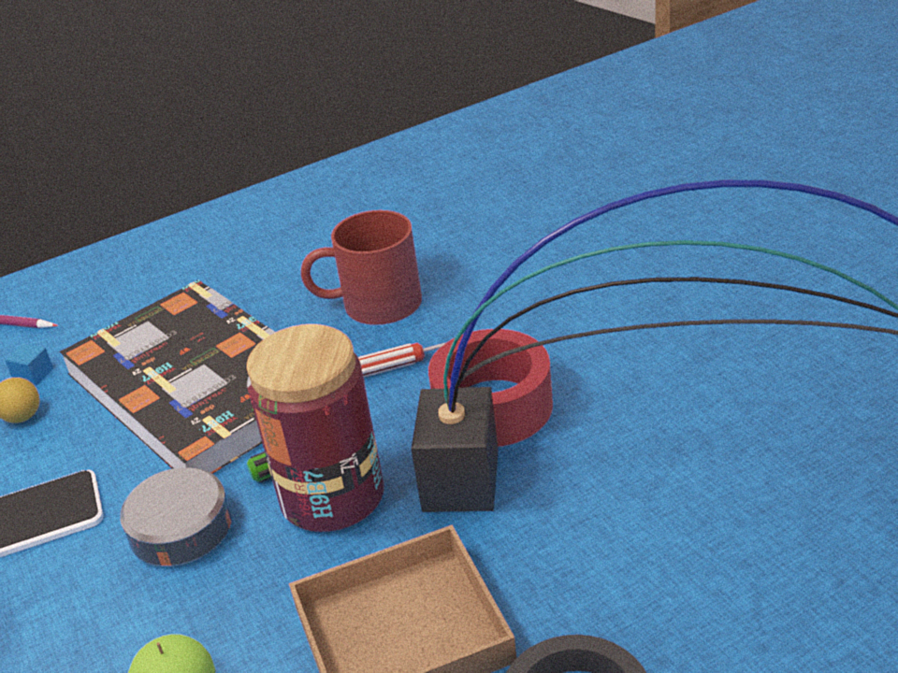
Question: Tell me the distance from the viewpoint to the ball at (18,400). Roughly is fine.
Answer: 108 centimetres

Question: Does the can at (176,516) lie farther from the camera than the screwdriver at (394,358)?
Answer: No

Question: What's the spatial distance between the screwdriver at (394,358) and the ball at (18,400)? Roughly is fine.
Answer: 35 centimetres

